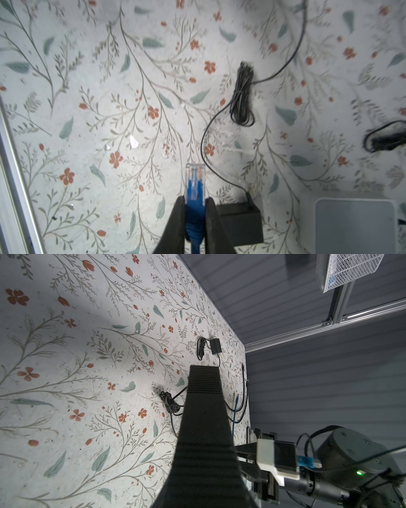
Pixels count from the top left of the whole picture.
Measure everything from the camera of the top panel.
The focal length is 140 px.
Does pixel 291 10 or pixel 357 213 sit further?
pixel 291 10

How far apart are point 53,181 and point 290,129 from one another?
31.7 cm

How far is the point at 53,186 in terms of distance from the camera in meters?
0.181

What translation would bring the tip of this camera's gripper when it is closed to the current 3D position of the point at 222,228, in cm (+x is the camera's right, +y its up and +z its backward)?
(1.2, 1.0, 3.5)

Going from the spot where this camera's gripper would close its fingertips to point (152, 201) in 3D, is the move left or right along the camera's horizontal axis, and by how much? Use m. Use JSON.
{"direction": "left", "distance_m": 0.055}

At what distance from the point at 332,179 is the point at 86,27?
38.5cm

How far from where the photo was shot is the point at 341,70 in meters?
0.201

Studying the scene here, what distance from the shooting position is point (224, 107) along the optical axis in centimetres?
19.3

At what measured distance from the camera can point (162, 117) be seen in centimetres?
19.0

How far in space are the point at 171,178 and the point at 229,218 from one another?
3.22 inches

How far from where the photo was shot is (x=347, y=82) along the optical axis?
0.656ft

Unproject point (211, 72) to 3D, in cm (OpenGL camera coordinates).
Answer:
(2.1, 6.6, -19.5)

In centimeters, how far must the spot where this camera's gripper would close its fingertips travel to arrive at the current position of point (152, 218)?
12.1

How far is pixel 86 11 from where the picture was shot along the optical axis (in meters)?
0.194

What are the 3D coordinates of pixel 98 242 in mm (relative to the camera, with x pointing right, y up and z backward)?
(-122, -139, -179)

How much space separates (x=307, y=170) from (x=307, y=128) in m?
0.053

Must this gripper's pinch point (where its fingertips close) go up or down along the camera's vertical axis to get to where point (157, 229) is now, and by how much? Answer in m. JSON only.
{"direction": "down", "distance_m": 0.076}

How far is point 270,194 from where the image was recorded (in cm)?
18.9

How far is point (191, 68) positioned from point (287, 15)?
155 millimetres

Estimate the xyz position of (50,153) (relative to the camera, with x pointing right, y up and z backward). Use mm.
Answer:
(-187, -36, -183)

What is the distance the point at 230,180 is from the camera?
0.619ft

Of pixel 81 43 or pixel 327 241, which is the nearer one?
pixel 327 241

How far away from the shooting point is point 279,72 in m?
0.198

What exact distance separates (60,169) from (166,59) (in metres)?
0.191
